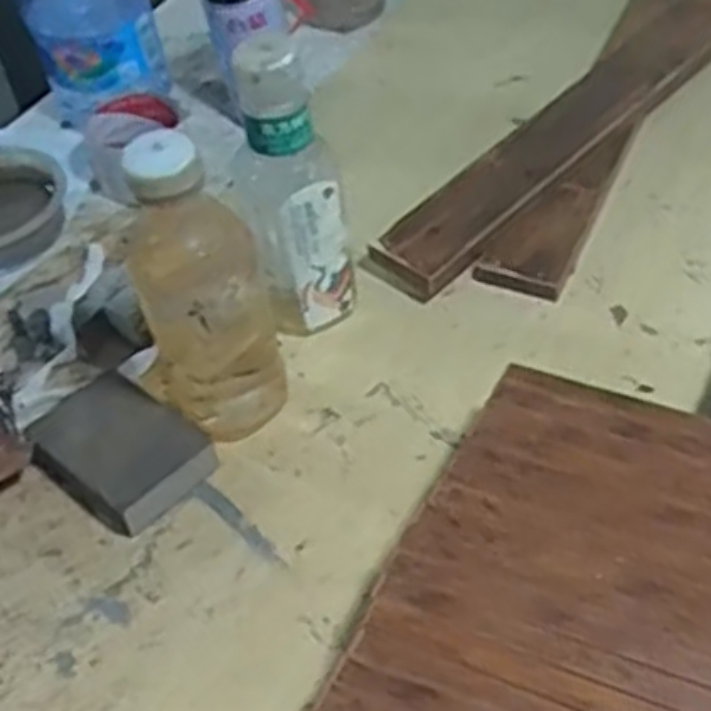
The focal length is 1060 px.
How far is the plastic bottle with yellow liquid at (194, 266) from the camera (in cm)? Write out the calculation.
Edge pixels: (165, 128), (227, 443)
Real size: about 18.2 cm
Size in the image = sqrt((227 - 165)^2 + (443 - 128)^2) = 321 px
Depth = focal length * real size / size in the image = 1060 * 18.2 / 321 = 60.1 cm
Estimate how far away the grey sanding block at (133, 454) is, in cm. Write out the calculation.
Edge pixels: (61, 399), (175, 505)
Real size: about 9.4 cm
Size in the image = sqrt((175 - 61)^2 + (505 - 399)^2) = 156 px
Depth = focal length * real size / size in the image = 1060 * 9.4 / 156 = 63.9 cm
